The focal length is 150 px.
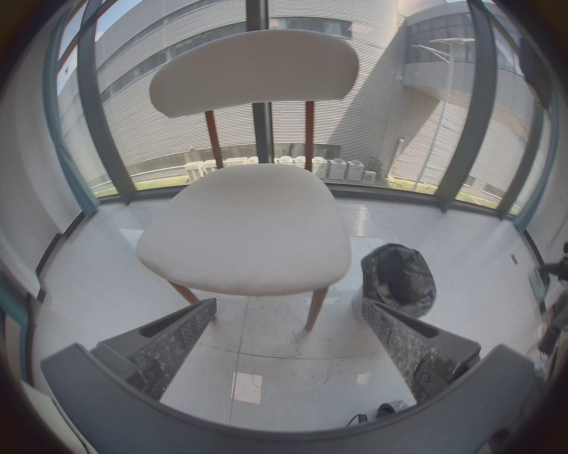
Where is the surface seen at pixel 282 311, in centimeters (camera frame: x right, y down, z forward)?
(-0.3, 31.9, 54.6)

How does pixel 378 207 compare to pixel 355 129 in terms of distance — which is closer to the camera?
pixel 355 129

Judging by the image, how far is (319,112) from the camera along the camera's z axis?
73.7 centimetres

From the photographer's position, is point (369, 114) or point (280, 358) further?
point (369, 114)

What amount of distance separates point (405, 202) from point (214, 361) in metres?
1.525

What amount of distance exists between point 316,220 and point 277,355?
48.4 centimetres

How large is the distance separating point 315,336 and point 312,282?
0.440 meters

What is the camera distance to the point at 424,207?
1034 millimetres

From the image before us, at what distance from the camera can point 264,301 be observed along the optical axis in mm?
572

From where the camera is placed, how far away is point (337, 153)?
0.899 meters

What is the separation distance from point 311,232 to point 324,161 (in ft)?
2.876

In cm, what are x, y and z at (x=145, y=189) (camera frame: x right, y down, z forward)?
(-130.4, -35.9, 112.7)

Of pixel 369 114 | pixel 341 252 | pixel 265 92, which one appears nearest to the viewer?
pixel 341 252

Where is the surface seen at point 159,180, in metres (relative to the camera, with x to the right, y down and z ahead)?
(-1.087, -0.417, 1.096)

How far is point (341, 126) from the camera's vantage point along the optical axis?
2.538 ft

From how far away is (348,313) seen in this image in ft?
1.730

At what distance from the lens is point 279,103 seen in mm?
715

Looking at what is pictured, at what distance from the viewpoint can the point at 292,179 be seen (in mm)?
349

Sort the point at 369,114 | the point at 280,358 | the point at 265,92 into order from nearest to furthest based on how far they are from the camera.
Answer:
the point at 265,92 < the point at 280,358 < the point at 369,114

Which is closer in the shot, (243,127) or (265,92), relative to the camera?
(265,92)

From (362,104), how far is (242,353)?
1.290 m

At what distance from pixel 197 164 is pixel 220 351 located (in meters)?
1.167

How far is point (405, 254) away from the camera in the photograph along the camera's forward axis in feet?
1.313
